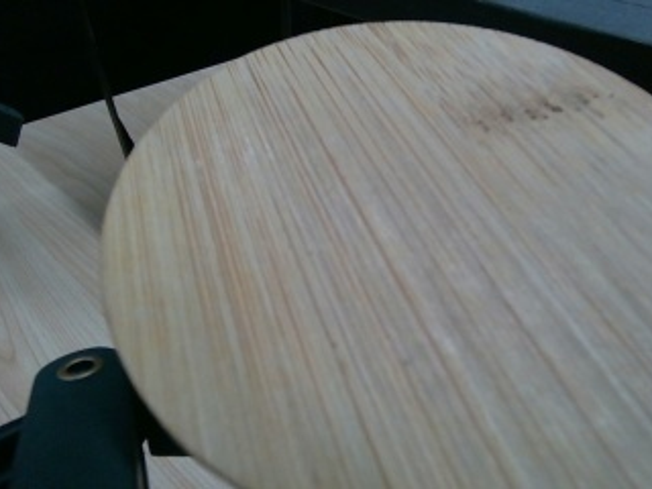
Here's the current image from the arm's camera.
1. depth of pixel x=506, y=322
I need it in mm. Tell me briefly.
The camera is 57 mm from pixel x=506, y=322.
2. Which object lies further away from the lens, the round bamboo lid near x=435, y=253 or pixel x=74, y=267? Tell me briefly.
Pixel x=74, y=267 lies farther out.
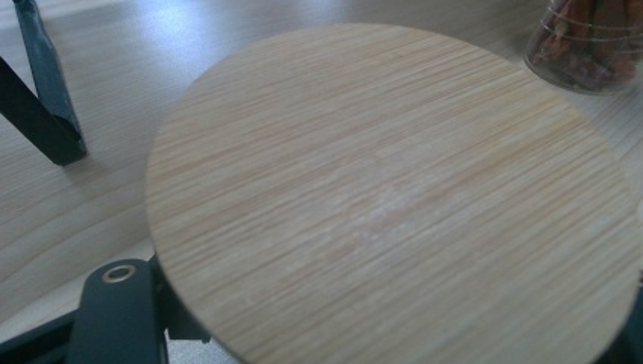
3. depth of the reddish jar near x=583, y=41
I need it in mm. Tell me briefly.
The camera is 173 mm from the reddish jar near x=583, y=41.
4. Which object lies further away from the lens, pixel x=31, y=144 or pixel x=381, y=202? Tell me briefly.
Pixel x=31, y=144 lies farther out.
